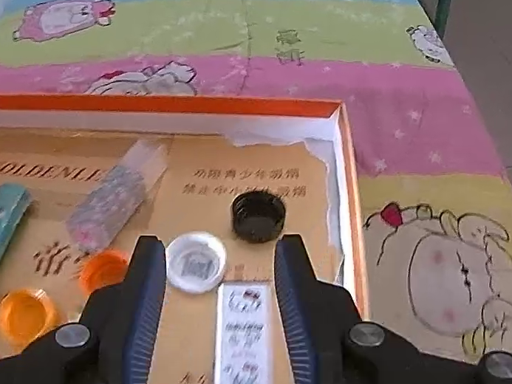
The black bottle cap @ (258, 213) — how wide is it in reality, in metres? 0.029
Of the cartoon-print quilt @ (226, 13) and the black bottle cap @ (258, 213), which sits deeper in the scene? cartoon-print quilt
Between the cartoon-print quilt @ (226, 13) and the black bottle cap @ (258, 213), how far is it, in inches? 10.4
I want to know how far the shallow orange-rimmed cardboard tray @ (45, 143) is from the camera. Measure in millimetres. 316
